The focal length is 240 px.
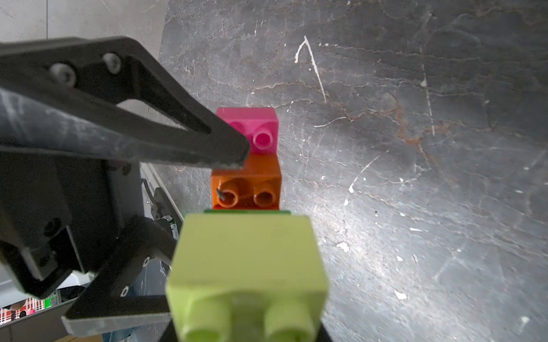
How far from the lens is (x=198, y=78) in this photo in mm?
368

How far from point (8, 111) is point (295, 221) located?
3.26 inches

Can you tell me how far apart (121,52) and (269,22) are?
8.63 inches

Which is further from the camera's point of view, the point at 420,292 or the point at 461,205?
the point at 420,292

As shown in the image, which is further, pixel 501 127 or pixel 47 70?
pixel 501 127

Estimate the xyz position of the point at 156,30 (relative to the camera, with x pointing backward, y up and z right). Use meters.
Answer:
(-0.501, 0.303, -0.272)

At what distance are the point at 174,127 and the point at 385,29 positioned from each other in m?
0.191

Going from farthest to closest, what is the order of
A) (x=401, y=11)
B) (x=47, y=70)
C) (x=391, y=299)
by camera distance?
(x=391, y=299) → (x=401, y=11) → (x=47, y=70)

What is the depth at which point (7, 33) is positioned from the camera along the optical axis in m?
0.351

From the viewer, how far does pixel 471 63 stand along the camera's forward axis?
0.163m

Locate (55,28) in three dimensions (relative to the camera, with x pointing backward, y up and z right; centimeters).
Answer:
(-38.8, 25.0, -41.2)

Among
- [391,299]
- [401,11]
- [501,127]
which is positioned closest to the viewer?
[501,127]

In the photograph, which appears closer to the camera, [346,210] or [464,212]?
[464,212]

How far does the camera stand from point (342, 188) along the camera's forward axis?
0.742 feet

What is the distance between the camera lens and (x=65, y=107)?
6.0cm

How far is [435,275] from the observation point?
187 millimetres

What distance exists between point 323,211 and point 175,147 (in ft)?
0.628

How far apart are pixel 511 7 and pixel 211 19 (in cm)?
32.3

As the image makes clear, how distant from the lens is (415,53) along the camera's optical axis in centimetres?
18.1

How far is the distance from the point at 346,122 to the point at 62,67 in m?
0.200

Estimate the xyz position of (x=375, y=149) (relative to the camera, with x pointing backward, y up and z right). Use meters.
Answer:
(-0.205, 0.017, 0.083)

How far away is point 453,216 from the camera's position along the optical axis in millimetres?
177

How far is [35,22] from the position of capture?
0.366 meters
